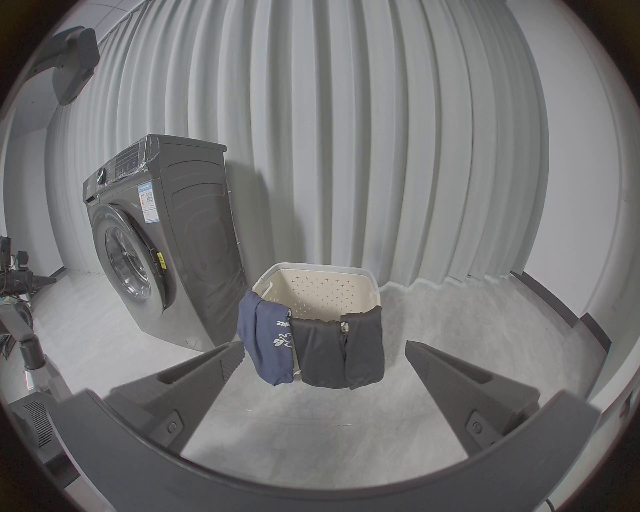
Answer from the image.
1. Let me know the depth of the spot at pixel (236,257). (Unit: millimeters)
796 mm
2. Determine the distance from the spot at pixel (480,251) to the draped laundry basket near (320,293). (Unit: millimeters)
1198 mm
3. Range to the draped laundry basket near (320,293) in millimeters?
690 mm
4. Does the gap between the lens and the spot at pixel (480,251) exceed 700 mm? True or false?
True
5. which is nearer, the spot at pixel (220,319) or the spot at pixel (264,411)
The spot at pixel (264,411)
6. Please report the distance between the lens and the spot at pixel (282,289). (Unit: millimeters)
685 mm
7. Looking at this photo, what's the depth of the spot at pixel (228,216) in millimeters?
715 mm
